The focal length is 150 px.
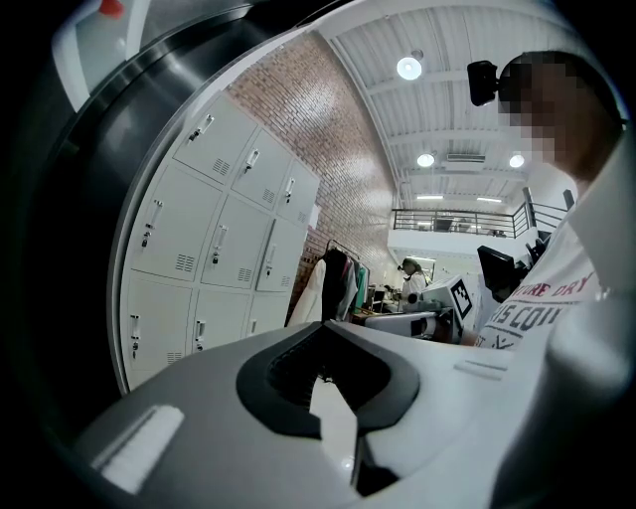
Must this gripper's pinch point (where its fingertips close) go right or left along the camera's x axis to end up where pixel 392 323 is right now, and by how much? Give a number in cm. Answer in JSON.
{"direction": "right", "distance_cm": 8.1}

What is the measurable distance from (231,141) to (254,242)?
52.9 centimetres

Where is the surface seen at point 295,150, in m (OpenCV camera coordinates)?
(-0.252, -1.122, 1.449)

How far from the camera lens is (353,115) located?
97.81 inches

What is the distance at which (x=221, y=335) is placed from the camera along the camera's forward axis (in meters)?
0.626

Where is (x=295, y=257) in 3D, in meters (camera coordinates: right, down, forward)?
(-0.158, 0.036, 1.017)

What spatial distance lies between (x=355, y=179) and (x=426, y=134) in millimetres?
3392

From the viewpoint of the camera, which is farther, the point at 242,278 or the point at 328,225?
the point at 328,225

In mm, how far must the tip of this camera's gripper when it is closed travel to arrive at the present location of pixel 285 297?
928

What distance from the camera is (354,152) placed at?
102.18 inches

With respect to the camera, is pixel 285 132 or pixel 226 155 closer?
pixel 226 155

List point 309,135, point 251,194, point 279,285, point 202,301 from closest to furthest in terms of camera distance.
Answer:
point 202,301
point 251,194
point 279,285
point 309,135

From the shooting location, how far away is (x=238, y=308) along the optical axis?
703 millimetres

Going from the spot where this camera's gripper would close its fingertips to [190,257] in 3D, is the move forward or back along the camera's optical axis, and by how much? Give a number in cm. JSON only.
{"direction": "forward", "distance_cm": 40.2}

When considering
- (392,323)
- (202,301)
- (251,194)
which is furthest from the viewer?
(251,194)

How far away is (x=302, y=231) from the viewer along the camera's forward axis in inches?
41.29

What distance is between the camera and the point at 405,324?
6.35 inches

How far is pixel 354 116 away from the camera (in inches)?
99.49

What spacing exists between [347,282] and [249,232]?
1208mm

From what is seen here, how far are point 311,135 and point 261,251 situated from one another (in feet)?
5.534

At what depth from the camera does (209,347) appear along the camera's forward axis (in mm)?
571

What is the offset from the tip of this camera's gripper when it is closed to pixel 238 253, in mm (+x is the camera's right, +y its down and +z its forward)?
(-407, -52, 580)

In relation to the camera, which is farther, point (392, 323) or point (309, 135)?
point (309, 135)

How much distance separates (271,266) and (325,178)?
158.8 cm

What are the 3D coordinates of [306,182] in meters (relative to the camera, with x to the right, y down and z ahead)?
(-0.088, -0.512, 1.027)

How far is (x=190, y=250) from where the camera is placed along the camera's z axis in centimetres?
51.0

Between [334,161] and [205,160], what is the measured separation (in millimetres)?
2005
